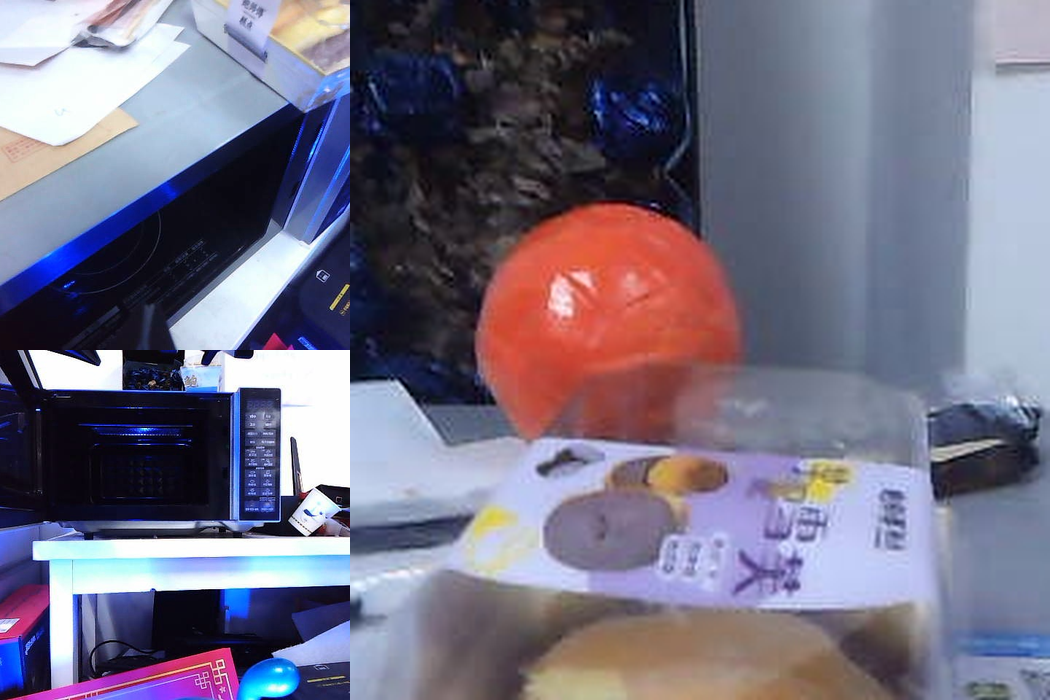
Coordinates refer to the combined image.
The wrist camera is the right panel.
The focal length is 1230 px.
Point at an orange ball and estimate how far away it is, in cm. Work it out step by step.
Position in the image: (611, 321)
Opposite edges: (475, 350), (718, 262)
Apparent size = √((718 - 475)² + (350 - 262)²) = 258 px
Actual size ≈ 7.5 cm
Depth = focal length × actual size / apparent size = 1230 × 7.5 / 258 = 35.8 cm
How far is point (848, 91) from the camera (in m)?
0.73
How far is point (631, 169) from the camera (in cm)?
61.7
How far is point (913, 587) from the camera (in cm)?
15.0
